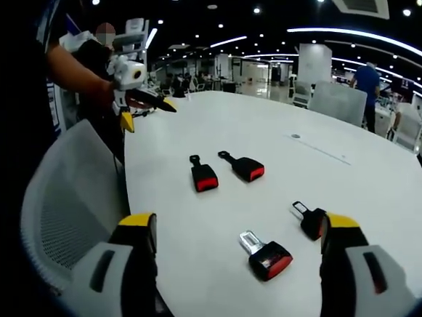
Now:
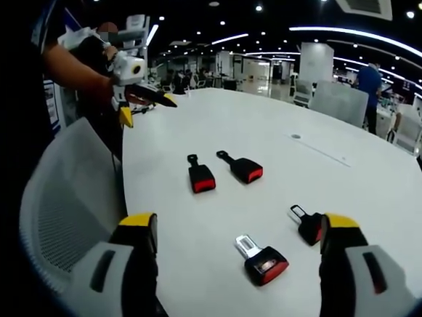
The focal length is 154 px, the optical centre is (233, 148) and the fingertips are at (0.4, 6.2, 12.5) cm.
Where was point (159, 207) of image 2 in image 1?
[161, 207]
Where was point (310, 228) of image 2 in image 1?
[312, 223]
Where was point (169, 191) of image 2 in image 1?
[172, 191]
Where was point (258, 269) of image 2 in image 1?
[263, 264]
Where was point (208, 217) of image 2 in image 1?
[211, 214]
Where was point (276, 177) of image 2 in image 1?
[277, 176]
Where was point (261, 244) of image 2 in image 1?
[265, 240]
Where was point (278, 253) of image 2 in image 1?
[282, 248]
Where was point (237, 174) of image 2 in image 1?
[239, 172]
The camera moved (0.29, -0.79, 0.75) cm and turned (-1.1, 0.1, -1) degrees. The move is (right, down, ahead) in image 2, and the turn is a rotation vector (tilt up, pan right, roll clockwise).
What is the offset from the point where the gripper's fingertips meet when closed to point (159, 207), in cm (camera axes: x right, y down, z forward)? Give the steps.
Match in image 1: (161, 207)
Lens distortion: too large to triangulate
Estimated depth ≈ 26.1 cm
Right of the camera ≈ -14.6 cm
Down from the camera ≈ 11.6 cm
Offset = (right, down, depth) − fingertips = (-14.6, 11.6, 26.1) − (0.4, 6.2, 12.5) = (-15.0, 5.4, 13.6) cm
If I closed now, would that point be between the fingertips? no
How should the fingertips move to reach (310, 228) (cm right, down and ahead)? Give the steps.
Match in image 1: (312, 223)
Lens distortion: too large to triangulate
Estimated depth ≈ 20.1 cm
Right of the camera ≈ 12.5 cm
Down from the camera ≈ 13.0 cm
Offset = (right, down, depth) − fingertips = (12.5, 13.0, 20.1) − (0.4, 6.2, 12.5) = (12.1, 6.8, 7.6) cm
If I closed now, would that point be between the fingertips? no
